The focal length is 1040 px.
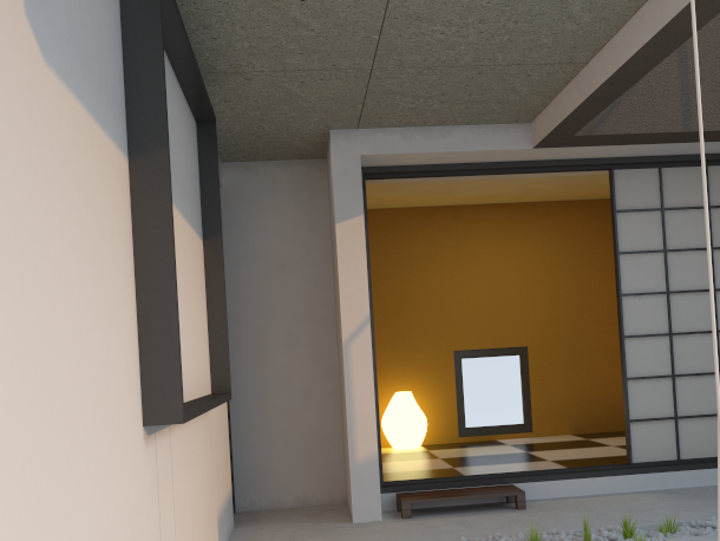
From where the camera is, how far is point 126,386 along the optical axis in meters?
2.57

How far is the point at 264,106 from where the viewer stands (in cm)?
530

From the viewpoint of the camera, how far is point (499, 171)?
637cm

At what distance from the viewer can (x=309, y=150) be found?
6421mm

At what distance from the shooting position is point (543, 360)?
903cm

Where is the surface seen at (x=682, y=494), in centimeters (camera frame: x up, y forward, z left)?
(-130, 592, -188)

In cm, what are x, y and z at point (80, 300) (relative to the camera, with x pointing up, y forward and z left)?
(-6, 210, 55)

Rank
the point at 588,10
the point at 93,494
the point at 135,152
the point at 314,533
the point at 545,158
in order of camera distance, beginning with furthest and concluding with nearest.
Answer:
the point at 545,158
the point at 314,533
the point at 588,10
the point at 135,152
the point at 93,494

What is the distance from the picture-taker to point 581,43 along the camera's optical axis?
4452 millimetres

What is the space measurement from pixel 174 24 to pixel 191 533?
1756 millimetres

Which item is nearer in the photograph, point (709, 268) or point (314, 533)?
point (709, 268)

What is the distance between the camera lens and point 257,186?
21.8 ft

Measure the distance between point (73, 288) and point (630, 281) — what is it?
16.0 ft

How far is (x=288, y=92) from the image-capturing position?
16.6 ft

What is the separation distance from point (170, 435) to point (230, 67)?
1881mm

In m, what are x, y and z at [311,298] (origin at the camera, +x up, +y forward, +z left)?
(-0.18, 6.61, 0.31)

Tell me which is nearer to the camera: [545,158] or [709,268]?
[709,268]

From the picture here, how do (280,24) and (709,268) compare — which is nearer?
(709,268)

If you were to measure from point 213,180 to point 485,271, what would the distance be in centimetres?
466

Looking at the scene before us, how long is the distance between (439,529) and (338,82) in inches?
90.1

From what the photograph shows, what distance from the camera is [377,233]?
29.7ft

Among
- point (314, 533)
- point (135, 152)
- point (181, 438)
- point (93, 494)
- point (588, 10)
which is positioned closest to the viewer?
point (93, 494)

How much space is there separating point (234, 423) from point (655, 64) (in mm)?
3495
